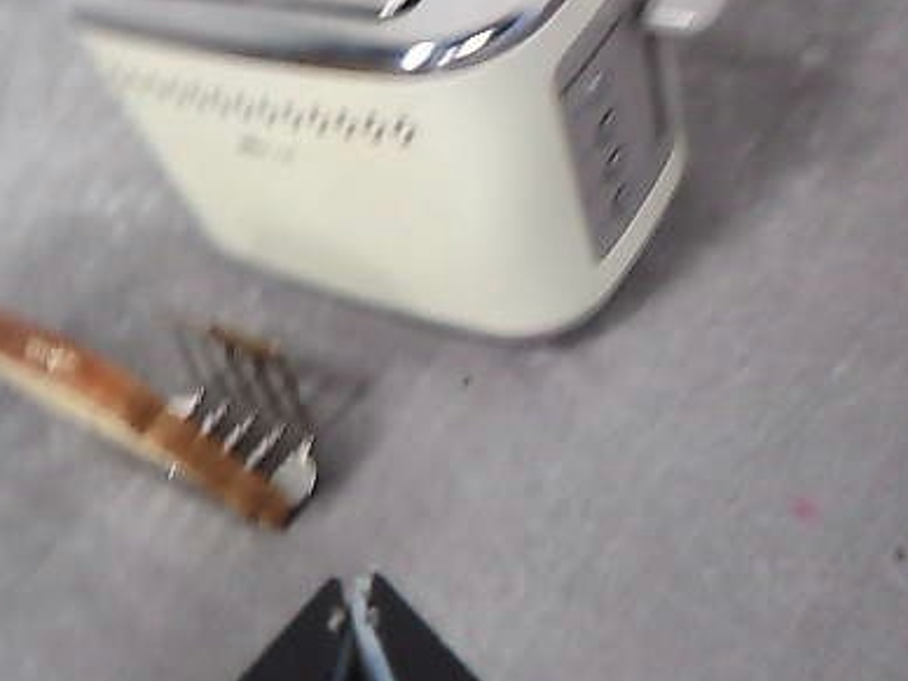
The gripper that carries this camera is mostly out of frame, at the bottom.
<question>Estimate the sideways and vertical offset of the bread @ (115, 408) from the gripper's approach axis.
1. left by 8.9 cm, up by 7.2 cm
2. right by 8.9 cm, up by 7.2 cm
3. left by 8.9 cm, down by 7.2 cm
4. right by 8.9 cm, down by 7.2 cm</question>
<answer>3.</answer>
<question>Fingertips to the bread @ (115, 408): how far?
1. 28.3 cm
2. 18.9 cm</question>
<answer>1.</answer>
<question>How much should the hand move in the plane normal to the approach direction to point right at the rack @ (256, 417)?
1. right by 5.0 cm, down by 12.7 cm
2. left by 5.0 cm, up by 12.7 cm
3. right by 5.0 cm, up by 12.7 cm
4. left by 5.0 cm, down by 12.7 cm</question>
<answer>4.</answer>
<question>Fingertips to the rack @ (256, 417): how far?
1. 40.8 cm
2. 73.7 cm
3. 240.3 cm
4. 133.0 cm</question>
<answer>1.</answer>
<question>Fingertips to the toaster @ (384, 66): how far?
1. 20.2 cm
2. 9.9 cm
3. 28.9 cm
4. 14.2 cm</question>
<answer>3.</answer>
